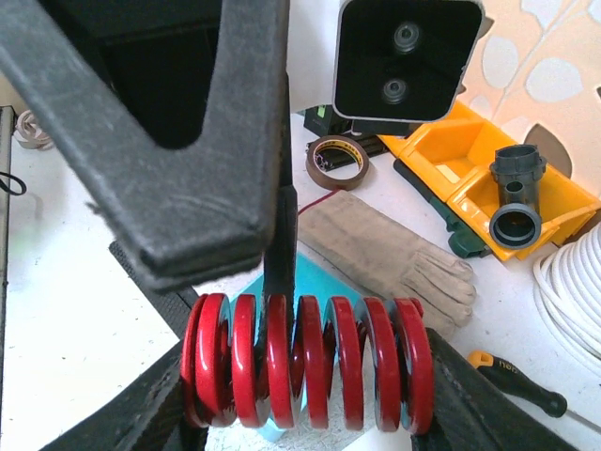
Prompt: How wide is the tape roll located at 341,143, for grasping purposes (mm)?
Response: 100 millimetres

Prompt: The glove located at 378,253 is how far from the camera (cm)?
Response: 46 centimetres

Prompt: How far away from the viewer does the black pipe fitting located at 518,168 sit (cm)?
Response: 47 centimetres

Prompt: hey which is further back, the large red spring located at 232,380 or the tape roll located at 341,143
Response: the tape roll

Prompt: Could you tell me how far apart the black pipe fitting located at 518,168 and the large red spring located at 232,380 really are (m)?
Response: 0.51 metres

